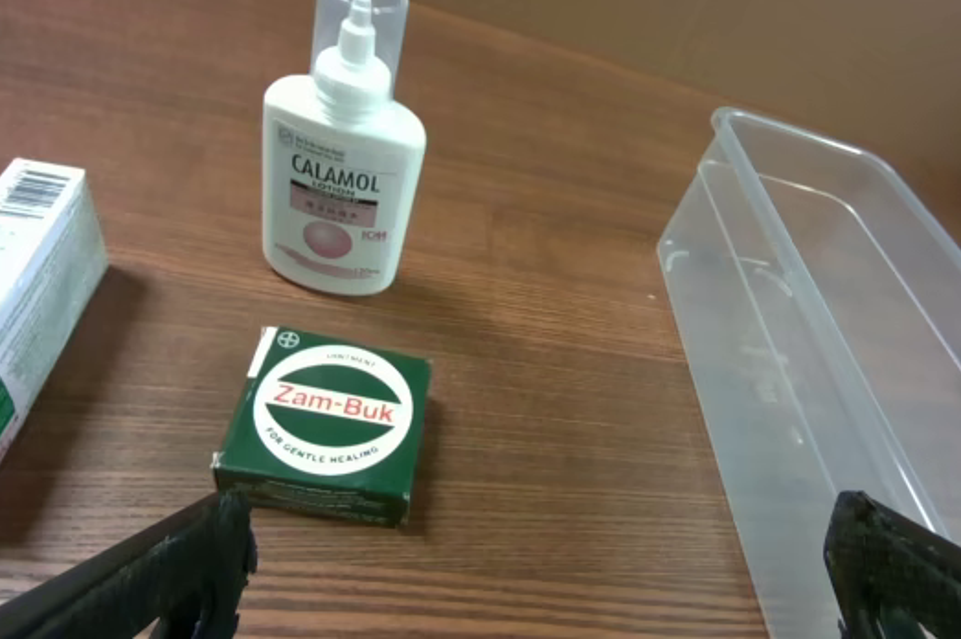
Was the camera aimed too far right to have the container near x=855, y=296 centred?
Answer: no
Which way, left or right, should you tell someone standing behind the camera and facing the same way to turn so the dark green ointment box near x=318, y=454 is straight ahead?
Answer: left
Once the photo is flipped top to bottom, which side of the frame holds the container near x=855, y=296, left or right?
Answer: right
